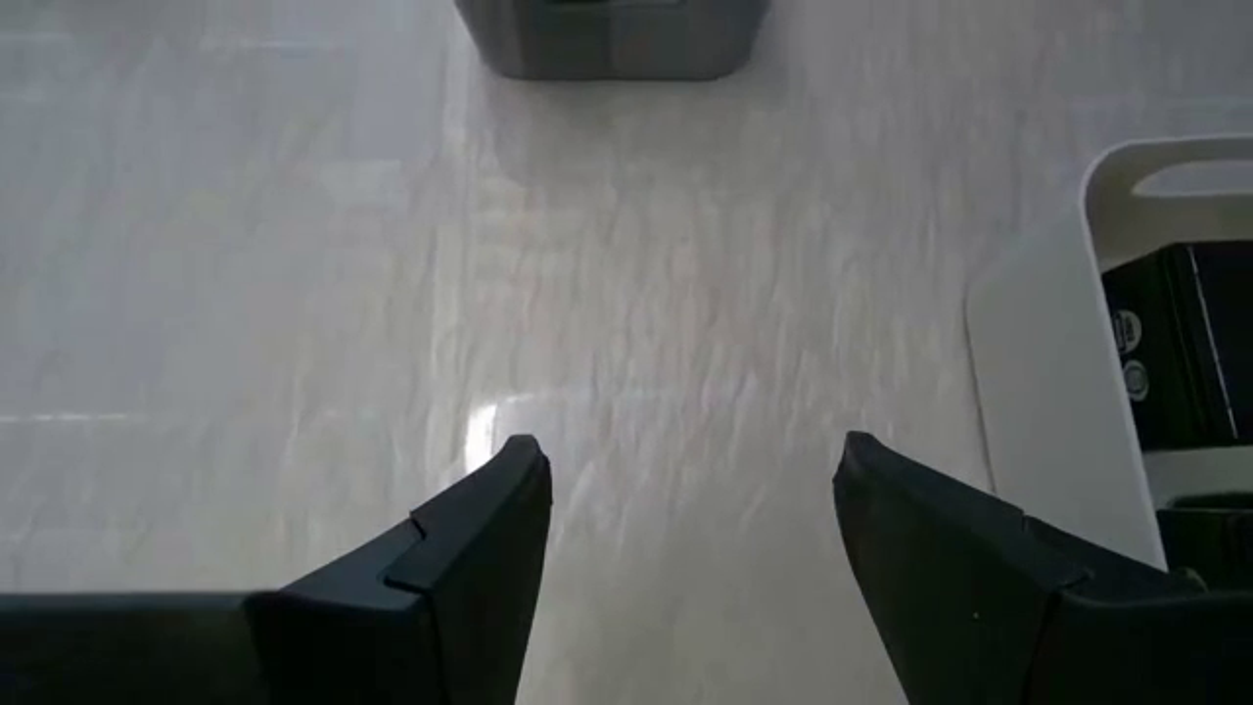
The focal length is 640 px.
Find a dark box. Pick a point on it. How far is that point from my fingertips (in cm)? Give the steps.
Where the fingertips would meet: pixel (690, 469), depth: about 11.0 cm
Dark box: pixel (1177, 292), depth: about 17.6 cm
Forward = object depth - fingertip depth = 17.6 - 11.0 = 6.6 cm
Right of the fingertips: about 14.3 cm
Down from the fingertips: about -3.7 cm
Total distance = sqrt(forward^2 + right^2 + down^2) = sqrt(6.6^2 + 14.3^2 + (-3.7)^2) = 16.2 cm
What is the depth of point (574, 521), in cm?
24.0
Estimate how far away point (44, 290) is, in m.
0.258
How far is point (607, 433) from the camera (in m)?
0.248
